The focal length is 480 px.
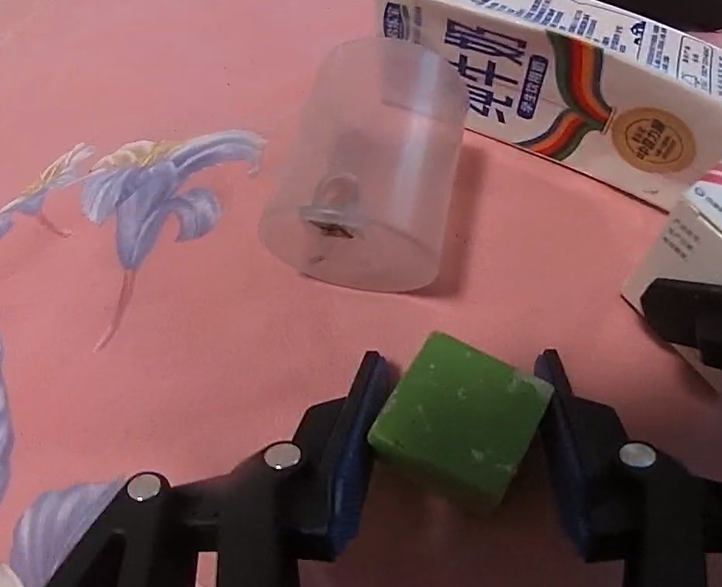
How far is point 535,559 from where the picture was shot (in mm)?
90

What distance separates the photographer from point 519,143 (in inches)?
5.60

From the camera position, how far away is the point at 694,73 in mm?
99

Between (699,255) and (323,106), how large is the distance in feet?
0.32

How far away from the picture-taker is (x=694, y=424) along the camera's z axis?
0.313 feet

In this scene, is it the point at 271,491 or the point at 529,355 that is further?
the point at 529,355

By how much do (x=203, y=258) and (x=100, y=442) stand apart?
0.06m

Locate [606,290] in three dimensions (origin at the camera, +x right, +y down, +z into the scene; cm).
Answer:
(6.6, 0.0, 11.6)

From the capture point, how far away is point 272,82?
0.585 feet

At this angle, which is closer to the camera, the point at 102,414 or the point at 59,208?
the point at 102,414

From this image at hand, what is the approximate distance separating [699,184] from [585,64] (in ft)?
0.15

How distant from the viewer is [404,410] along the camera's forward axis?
92 mm

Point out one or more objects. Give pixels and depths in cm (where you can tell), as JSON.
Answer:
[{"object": "pink floral bedspread", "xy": [110, 43], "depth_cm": 23.4}, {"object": "milk carton", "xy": [568, 94], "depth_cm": 11.7}, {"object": "green cube", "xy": [459, 432], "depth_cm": 8.9}, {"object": "clear plastic cup", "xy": [371, 168]}]

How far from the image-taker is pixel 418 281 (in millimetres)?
121

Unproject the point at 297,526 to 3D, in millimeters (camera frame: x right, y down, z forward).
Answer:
(-12, 38, 71)

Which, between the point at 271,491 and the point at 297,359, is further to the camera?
the point at 297,359

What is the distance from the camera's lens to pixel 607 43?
0.11 m

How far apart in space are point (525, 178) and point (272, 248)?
0.08 meters
